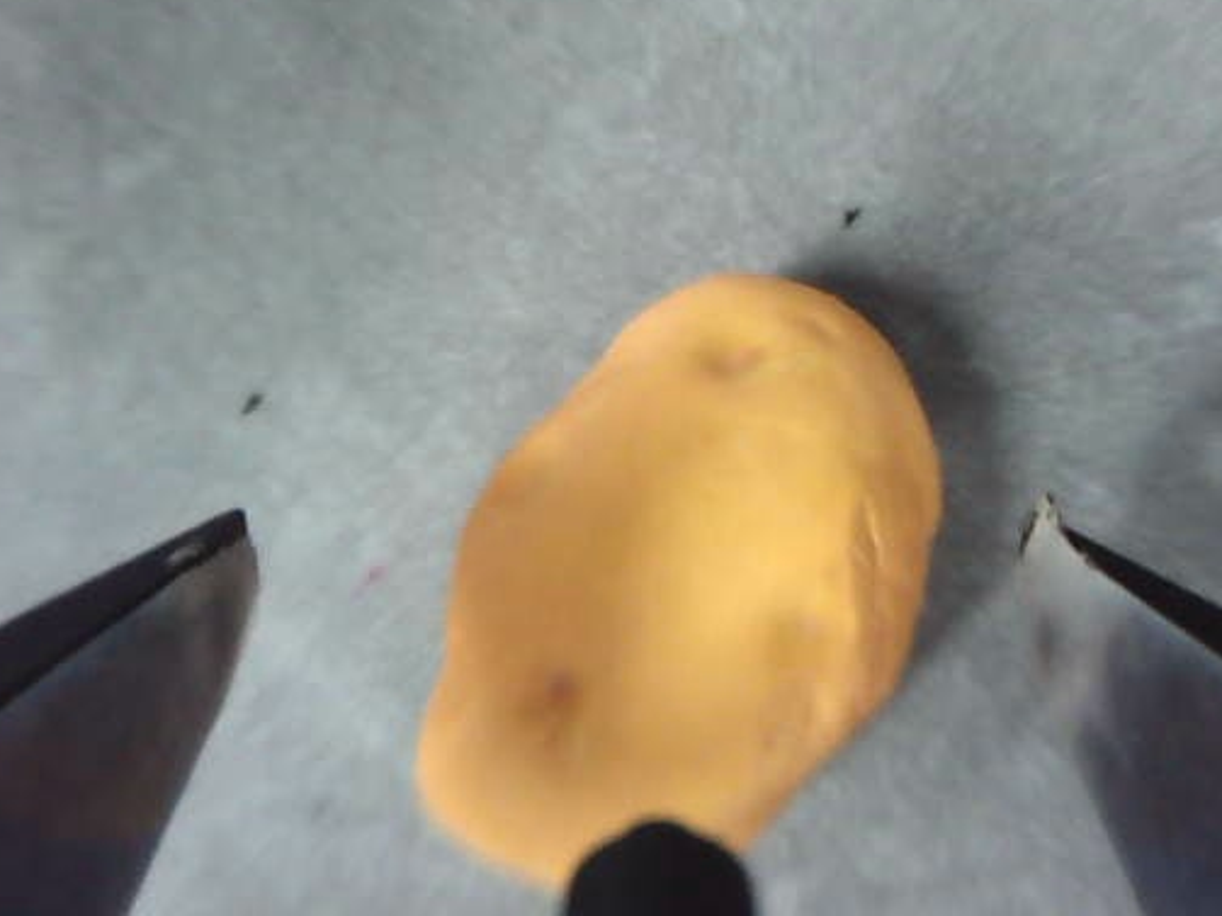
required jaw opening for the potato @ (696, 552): 61 mm
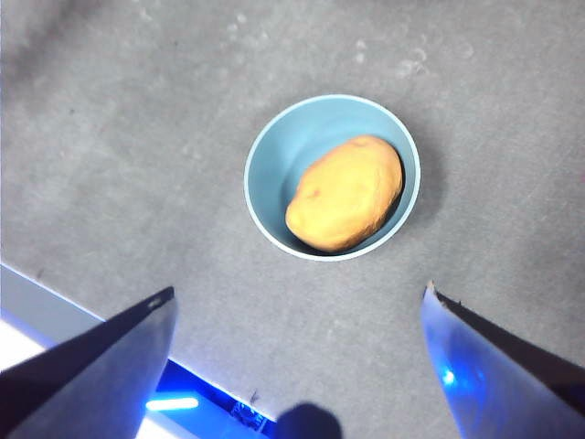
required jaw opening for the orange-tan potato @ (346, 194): 64 mm
